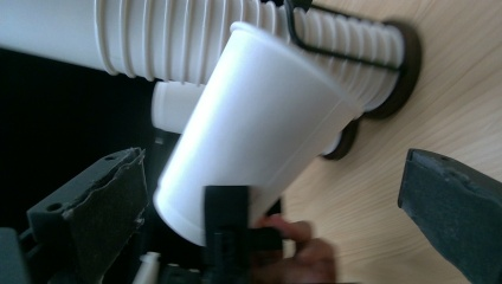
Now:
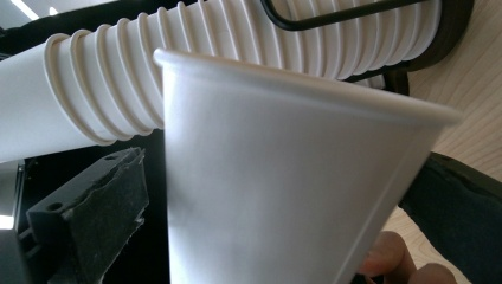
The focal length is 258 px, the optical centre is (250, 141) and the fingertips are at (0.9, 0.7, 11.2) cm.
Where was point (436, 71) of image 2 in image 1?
[380, 126]
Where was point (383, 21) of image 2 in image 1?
[359, 73]
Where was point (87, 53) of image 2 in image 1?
out of view
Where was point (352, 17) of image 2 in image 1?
[342, 58]
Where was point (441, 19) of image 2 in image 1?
[393, 89]
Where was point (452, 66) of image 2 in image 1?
[390, 125]
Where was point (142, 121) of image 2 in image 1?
[155, 68]
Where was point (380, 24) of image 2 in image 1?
[357, 74]
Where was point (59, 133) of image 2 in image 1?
[80, 45]
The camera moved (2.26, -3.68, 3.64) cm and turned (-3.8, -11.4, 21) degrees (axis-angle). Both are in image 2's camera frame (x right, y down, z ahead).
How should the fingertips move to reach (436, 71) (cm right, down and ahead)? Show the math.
Same point in image 1: (380, 126)
Lens distortion: small
Corrected for the turn = (380, 126) rotated by (3.8, 11.4, -21) degrees = (433, 43)
Disparity in y = 43 - 71 = -28 px
Pixels from centre = 43 - 141 = -98 px
Depth = (focal length · move down - pixels from centre · move ahead) / disparity = (258 · (-3.68) - (-98) · 3.64) / (-28) = (-949.44 - (-356.72)) / (-28) = -592.72 / (-28) = 21.2 cm
Right of the camera ≈ 15.5 cm
Down from the camera ≈ -5.8 cm
From the fingertips = (right, down, depth) - fingertips = (15.5, -5.8, 21.2) - (0.9, 0.7, 11.2) = (14.6, -6.5, 10.0) cm
Between the fingers? no
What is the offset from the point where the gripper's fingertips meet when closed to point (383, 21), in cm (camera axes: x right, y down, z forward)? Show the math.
Same point in image 1: (359, 73)
Lens distortion: small
Corrected for the turn = (359, 73) rotated by (3.8, 11.4, -21) degrees = (388, -3)
Disparity in y = -3 - 21 = -24 px
Pixels from centre = -3 - 141 = -144 px
Depth = (focal length · move down - pixels from centre · move ahead) / disparity = (258 · (-3.68) - (-144) · 3.64) / (-24) = (-949.44 - (-524.16)) / (-24) = -425.28 / (-24) = 17.7 cm
Right of the camera = (x - centre x) · depth / focal length = (383 - 250) · 17.7 / 258 = 9.1 cm
Down from the camera = (y - centre y) · depth / focal length = (21 - 141) · 17.7 / 258 = -8.2 cm
From the fingertips = (right, down, depth) - fingertips = (9.1, -8.2, 17.7) - (0.9, 0.7, 11.2) = (8.2, -8.9, 6.5) cm
Between the fingers? no
